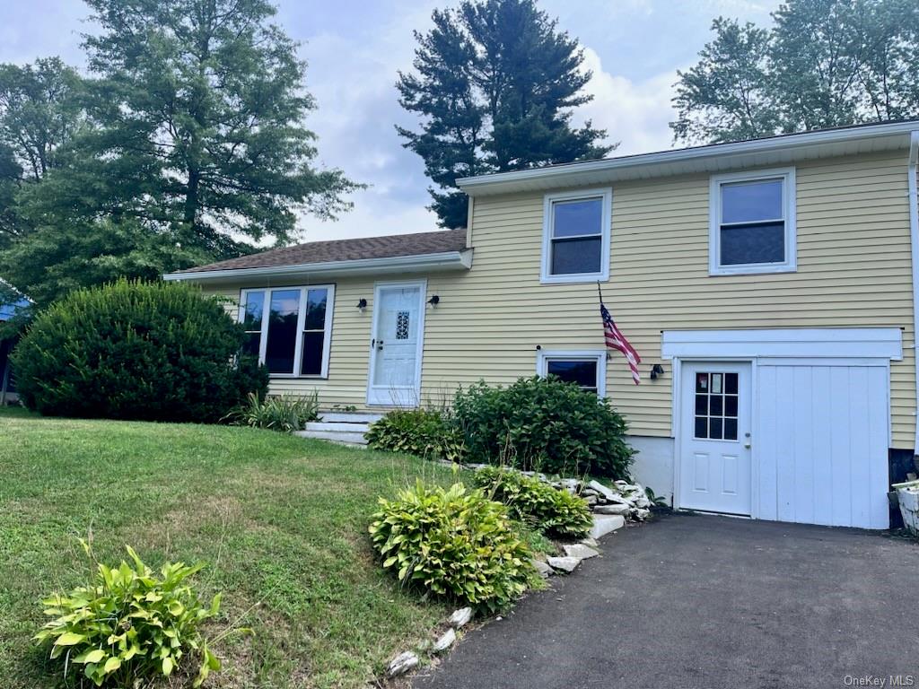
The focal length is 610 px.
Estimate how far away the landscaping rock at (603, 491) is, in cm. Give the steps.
Edges: (589, 482), (621, 501)
Actual span ≈ 42.6 cm
Span in the image = √((621 − 589)² + (501 − 482)²) = 37 px
Distance from the camera = focal length × actual span ÷ span in the image = 610 × 42.6 ÷ 37 = 702.3 cm
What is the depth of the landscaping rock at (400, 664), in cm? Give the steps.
Edges: (385, 673), (419, 655)
Actual span ≈ 20.0 cm
Span in the image = √((419 − 385)² + (673 − 655)²) = 38 px
Distance from the camera = focal length × actual span ÷ span in the image = 610 × 20.0 ÷ 38 = 321.1 cm
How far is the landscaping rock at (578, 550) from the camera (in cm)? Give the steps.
Edges: (564, 551), (598, 551)
Actual span ≈ 30.1 cm
Span in the image = 598 − 564 = 34 px
Distance from the camera = focal length × actual span ÷ span in the image = 610 × 30.1 ÷ 34 = 540.0 cm
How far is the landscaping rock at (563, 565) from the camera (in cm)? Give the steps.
Edges: (546, 561), (579, 565)
Actual span ≈ 26.9 cm
Span in the image = √((579 − 546)² + (565 − 561)²) = 33 px
Distance from the camera = focal length × actual span ÷ span in the image = 610 × 26.9 ÷ 33 = 497.2 cm
